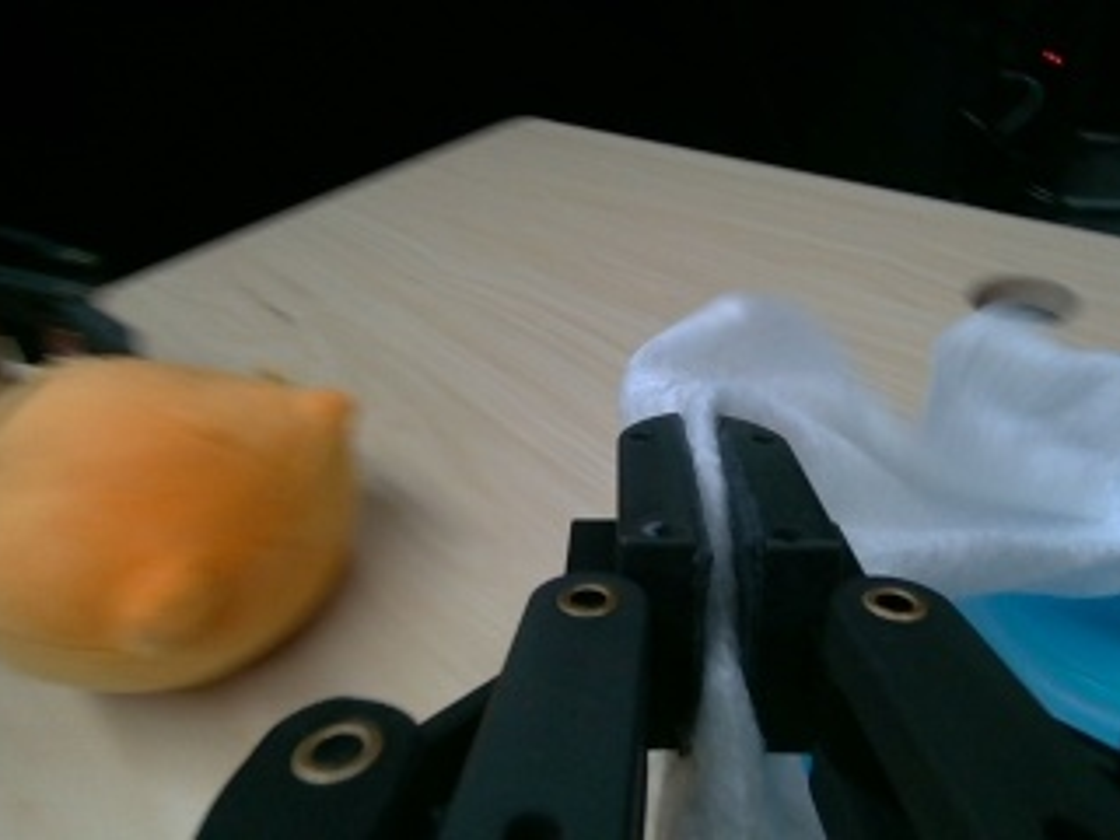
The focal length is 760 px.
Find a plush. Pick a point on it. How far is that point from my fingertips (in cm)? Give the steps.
Where the fingertips would meet: at (679, 464), depth ≈ 11.2 cm
Plush: at (141, 516), depth ≈ 22.6 cm
Ahead = object depth - fingertip depth = 22.6 - 11.2 = 11.4 cm
Right of the fingertips ≈ -15.1 cm
Down from the fingertips ≈ 2.2 cm
Total distance = √(ahead² + right² + down²) = √(11.4² + (-15.1)² + 2.2²) = 19.0 cm
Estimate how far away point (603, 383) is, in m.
0.366
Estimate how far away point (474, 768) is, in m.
0.050
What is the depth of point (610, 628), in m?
0.065
